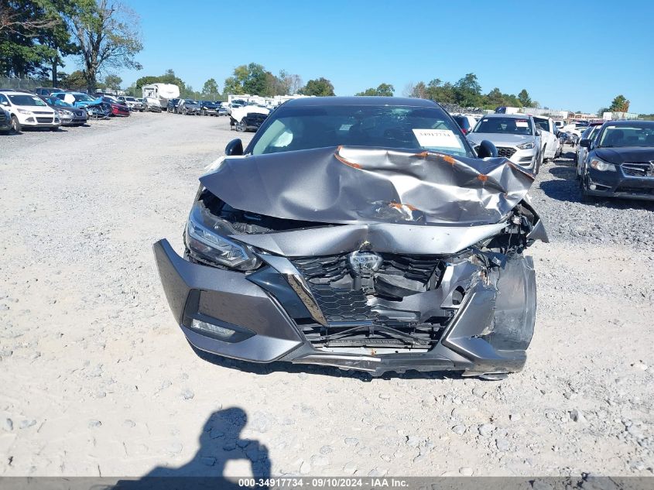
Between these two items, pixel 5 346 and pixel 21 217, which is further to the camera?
pixel 21 217

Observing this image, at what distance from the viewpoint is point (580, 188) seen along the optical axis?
33.6 feet

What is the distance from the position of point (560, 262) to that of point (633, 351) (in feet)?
7.21

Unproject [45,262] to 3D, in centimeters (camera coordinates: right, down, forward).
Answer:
(-272, 16, 498)

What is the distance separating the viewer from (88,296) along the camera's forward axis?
13.9 feet

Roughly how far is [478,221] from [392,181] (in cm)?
55

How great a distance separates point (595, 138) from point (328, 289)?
31.3 feet

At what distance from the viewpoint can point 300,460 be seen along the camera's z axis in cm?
249

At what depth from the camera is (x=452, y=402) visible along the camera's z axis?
9.93ft

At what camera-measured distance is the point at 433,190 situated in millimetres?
3076

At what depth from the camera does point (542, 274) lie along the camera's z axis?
17.3ft

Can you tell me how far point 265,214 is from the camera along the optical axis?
279 cm

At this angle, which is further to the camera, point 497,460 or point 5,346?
point 5,346

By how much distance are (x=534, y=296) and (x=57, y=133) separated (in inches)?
951

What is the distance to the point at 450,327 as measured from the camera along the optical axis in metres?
2.71

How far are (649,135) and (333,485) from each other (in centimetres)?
1028

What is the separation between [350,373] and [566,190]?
981cm

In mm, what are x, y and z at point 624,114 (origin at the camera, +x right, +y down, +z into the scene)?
(39112, -17169, 67688)

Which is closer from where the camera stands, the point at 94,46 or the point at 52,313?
the point at 52,313

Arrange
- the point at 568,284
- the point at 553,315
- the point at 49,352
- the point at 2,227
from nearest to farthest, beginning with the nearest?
the point at 49,352, the point at 553,315, the point at 568,284, the point at 2,227

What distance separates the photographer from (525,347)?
2.99 m

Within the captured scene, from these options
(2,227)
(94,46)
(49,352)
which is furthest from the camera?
(94,46)

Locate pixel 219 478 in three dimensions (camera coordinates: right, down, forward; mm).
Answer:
(-490, 1064, 2348)
